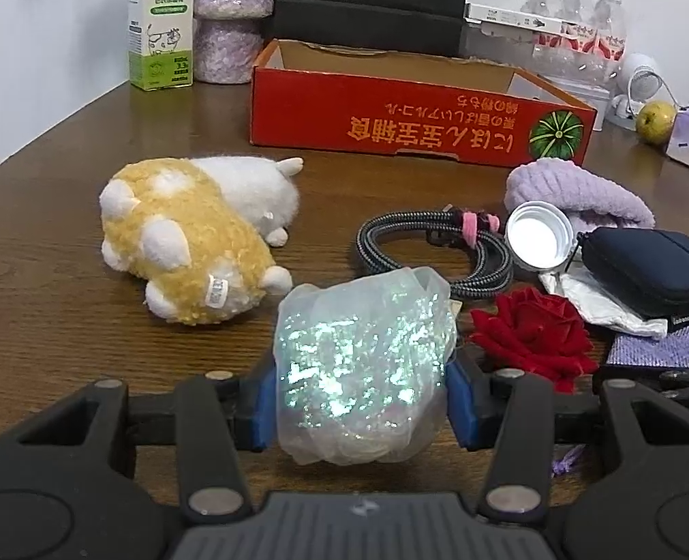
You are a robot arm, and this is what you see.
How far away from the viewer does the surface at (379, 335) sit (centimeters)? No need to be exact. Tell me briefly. 13 centimetres from the camera.
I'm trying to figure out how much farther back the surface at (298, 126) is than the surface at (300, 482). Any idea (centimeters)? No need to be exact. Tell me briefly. Depth difference is 27 centimetres.
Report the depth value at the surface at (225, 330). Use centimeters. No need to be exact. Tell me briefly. 23 centimetres, roughly.
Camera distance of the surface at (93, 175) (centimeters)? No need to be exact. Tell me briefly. I'd say 36 centimetres.
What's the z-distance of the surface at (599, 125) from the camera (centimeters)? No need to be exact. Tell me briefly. Around 67 centimetres.
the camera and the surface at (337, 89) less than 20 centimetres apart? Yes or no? No
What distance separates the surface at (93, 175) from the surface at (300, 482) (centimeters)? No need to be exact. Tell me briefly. I'd say 31 centimetres.
